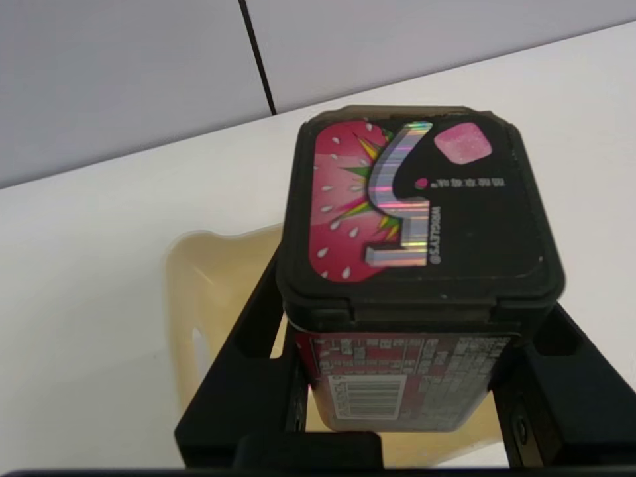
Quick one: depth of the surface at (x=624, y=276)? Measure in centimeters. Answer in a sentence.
The surface at (x=624, y=276) is at a depth of 26.8cm.
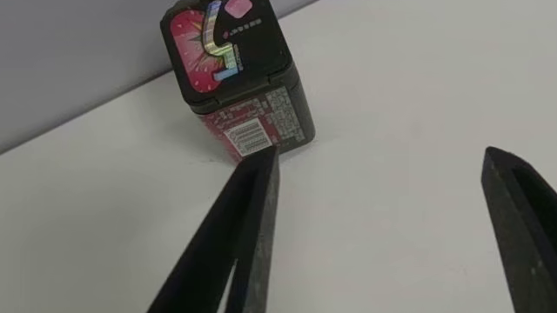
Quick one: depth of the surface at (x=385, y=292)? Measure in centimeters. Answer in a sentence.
The surface at (x=385, y=292) is at a depth of 25.5cm.
